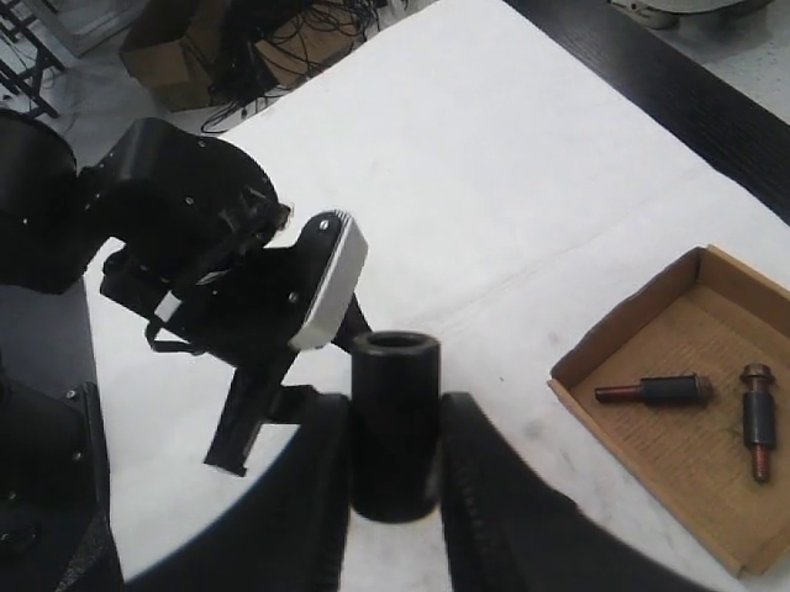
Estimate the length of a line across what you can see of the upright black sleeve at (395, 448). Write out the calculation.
Physical size: about 3.5 cm
Endpoints: (395, 331), (395, 522)
Size in the image = 522 - 331 = 191 px
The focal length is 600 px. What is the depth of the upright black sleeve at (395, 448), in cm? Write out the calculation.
Distance from the camera = focal length * physical size / size in the image = 600 * 3.5 / 191 = 11.0 cm
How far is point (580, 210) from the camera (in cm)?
53.6
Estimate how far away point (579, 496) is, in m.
0.414
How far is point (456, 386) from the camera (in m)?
0.487
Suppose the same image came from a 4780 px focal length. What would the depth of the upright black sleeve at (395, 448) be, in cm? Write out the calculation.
Distance from the camera = focal length * physical size / size in the image = 4780 * 3.5 / 191 = 87.6 cm
